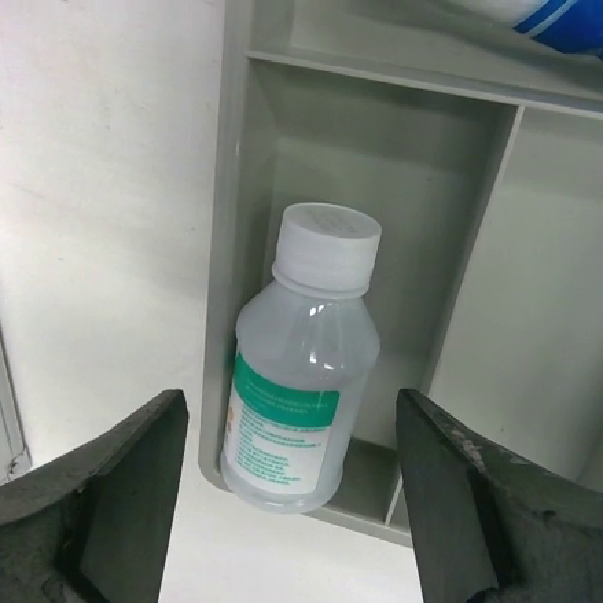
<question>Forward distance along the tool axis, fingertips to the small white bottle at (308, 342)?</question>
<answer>About 0.6in.</answer>
